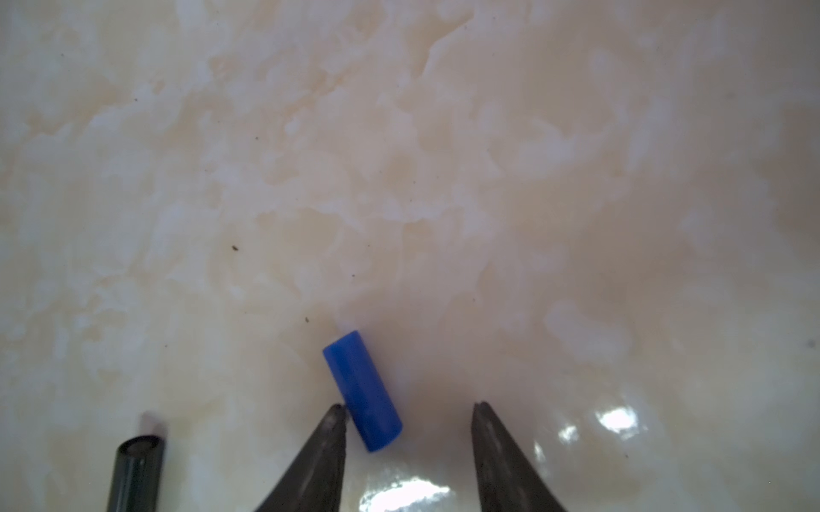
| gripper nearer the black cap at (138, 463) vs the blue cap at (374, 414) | The blue cap. |
